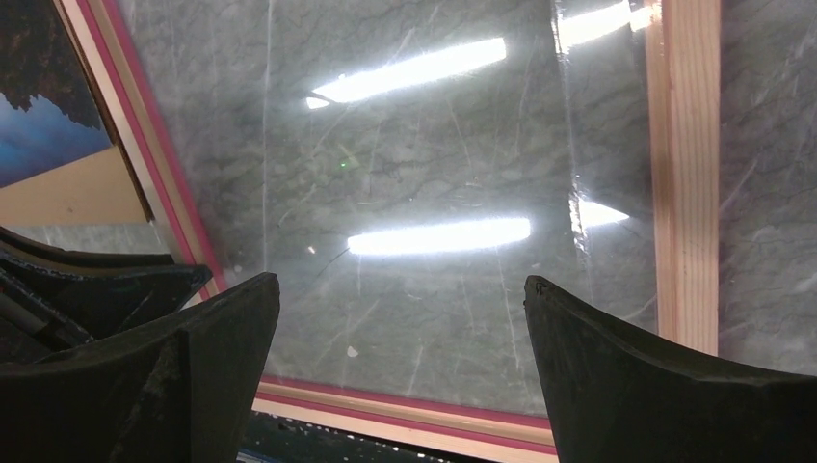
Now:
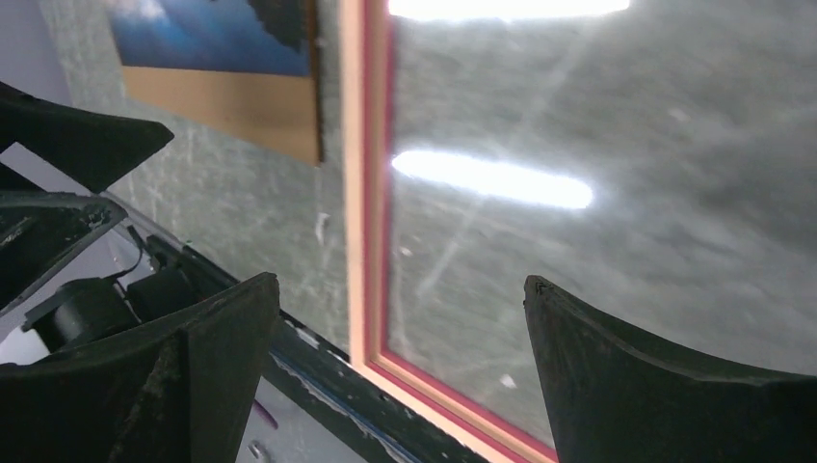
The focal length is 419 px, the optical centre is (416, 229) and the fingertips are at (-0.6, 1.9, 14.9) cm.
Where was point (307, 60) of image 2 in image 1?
[106, 131]
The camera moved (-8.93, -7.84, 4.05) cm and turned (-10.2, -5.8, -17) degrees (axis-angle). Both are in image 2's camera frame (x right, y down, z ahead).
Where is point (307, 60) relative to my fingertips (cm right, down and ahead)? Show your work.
Match in image 1: (106, 131)
Lens distortion: small
Corrected for the turn = (106, 131) rotated by (10.2, 5.8, 17) degrees = (199, -26)
Disparity in x = 199 - 307 = -108 px
Pixels from centre = 199 - 416 = -217 px
Depth = (focal length × move right - pixels from centre × move ahead) / disparity = (419 × (-8.93) - (-217) × 4.05) / (-108) = (-3741.67 - (-878.85)) / (-108) = -2862.82 / (-108) = 26.5 cm
Right of the camera = (x - centre x) × depth / focal length = (307 - 416) × 26.5 / 419 = -6.9 cm
Down from the camera = (y - centre y) × depth / focal length = (60 - 229) × 26.5 / 419 = -10.7 cm
From the fingertips = (right, down, depth) - fingertips = (-6.9, -10.7, 26.5) - (-0.6, 1.9, 14.9) = (-6.3, -12.6, 11.6) cm
Would the fingertips close on that exact spot? no
